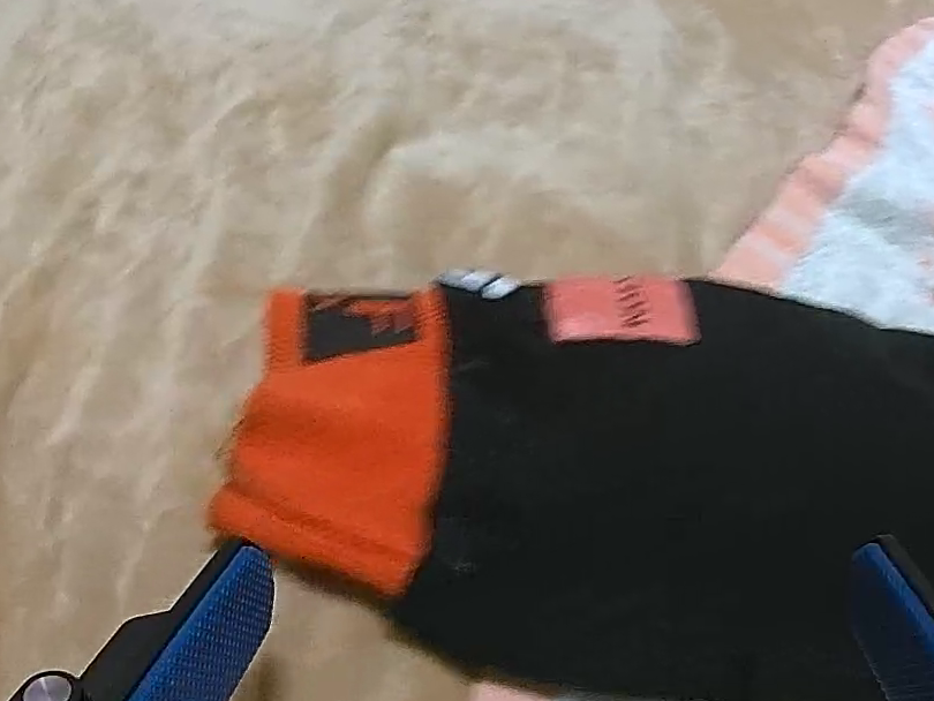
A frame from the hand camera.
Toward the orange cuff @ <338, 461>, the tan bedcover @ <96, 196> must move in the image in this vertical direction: down.
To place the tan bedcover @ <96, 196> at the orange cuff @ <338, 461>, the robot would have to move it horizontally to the right in the image.
